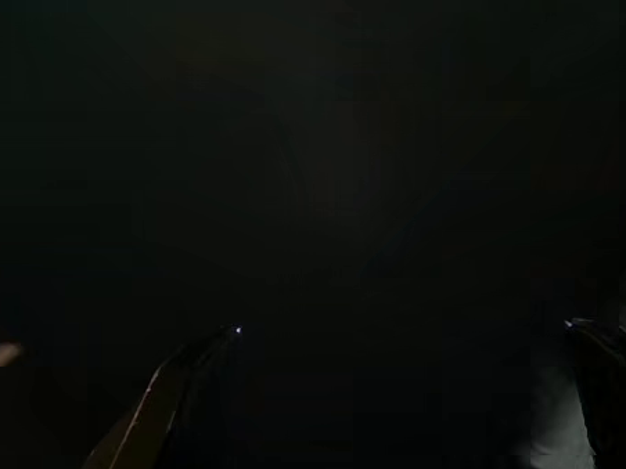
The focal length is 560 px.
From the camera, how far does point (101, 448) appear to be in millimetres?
74

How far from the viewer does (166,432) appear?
79 millimetres

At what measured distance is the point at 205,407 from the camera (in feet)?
0.286

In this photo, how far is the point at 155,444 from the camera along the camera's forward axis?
0.076 metres
